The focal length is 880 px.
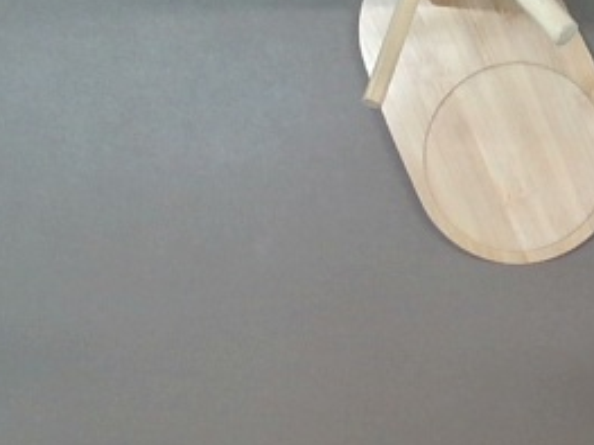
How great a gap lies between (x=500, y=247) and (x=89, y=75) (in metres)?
0.29

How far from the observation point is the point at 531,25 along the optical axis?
542mm

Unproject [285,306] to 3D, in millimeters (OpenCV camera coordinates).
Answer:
(-6, 56, 595)

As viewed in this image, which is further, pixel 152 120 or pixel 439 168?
pixel 152 120

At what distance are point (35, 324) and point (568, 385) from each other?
1.188 feet

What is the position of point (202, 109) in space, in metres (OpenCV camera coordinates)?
(-0.058, -0.072, 0.597)

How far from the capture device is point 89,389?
0.63 m

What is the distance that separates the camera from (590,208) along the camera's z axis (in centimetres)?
54.2

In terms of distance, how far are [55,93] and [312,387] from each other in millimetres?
255

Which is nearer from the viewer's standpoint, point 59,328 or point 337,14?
point 337,14

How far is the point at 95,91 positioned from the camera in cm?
61.0

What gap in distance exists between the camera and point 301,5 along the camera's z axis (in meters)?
0.58

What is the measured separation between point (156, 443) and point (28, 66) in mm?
263

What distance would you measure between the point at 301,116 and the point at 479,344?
19.0 centimetres

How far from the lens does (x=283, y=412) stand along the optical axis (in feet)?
1.97

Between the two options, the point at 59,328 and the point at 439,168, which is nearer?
the point at 439,168

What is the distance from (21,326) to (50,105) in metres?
0.15

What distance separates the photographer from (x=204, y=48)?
0.59 meters

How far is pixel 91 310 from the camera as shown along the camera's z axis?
2.037ft

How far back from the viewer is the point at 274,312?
59.7 centimetres

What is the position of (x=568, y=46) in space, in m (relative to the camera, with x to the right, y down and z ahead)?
(0.170, -0.111, 0.538)
